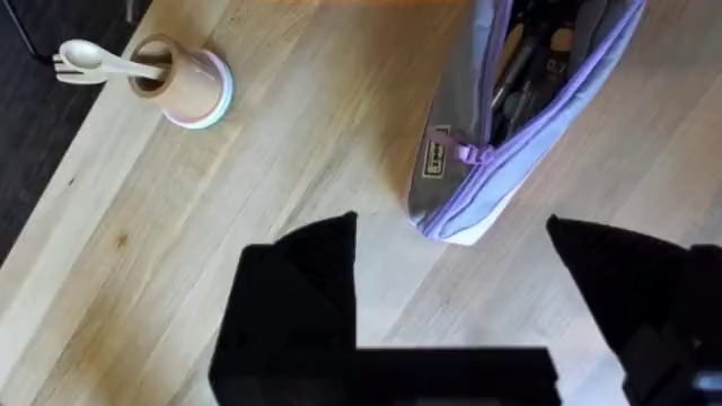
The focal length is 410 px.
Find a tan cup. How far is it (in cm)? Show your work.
Pixel: (186, 95)
Edges: (158, 104), (190, 53)
Span in the image = √((190 − 158)² + (104 − 53)²) = 60 px
Physical span ≈ 5.3 cm
Depth = focal length × physical span / span in the image = 410 × 5.3 / 60 = 36.2 cm
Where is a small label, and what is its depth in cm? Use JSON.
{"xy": [434, 159], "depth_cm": 30.4}
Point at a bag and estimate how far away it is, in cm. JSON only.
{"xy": [469, 174], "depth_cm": 26.5}
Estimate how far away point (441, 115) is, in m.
0.303
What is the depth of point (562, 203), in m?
0.330
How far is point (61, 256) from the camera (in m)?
0.460
